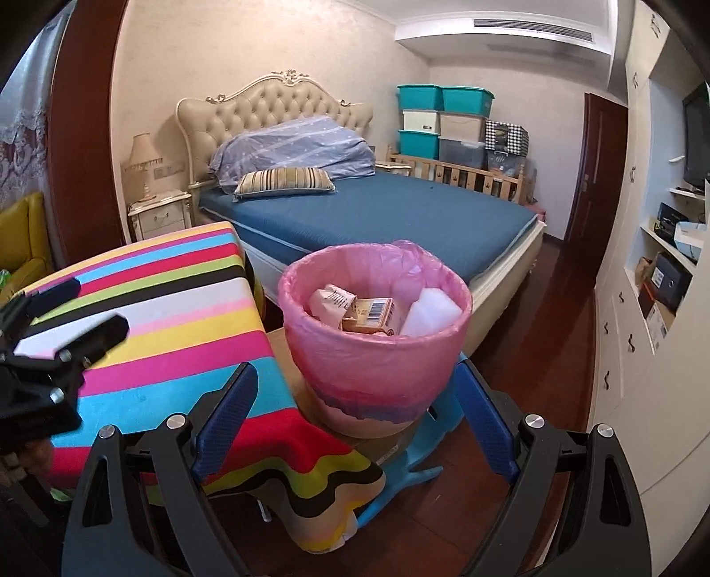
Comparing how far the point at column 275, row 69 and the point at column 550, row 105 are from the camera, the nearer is the point at column 275, row 69.
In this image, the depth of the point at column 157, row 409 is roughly 0.18 metres.
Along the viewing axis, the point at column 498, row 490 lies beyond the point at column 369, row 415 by 0.38 metres.
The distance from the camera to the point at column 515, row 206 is 1.55 metres.
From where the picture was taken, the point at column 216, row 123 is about 1.55 metres away.
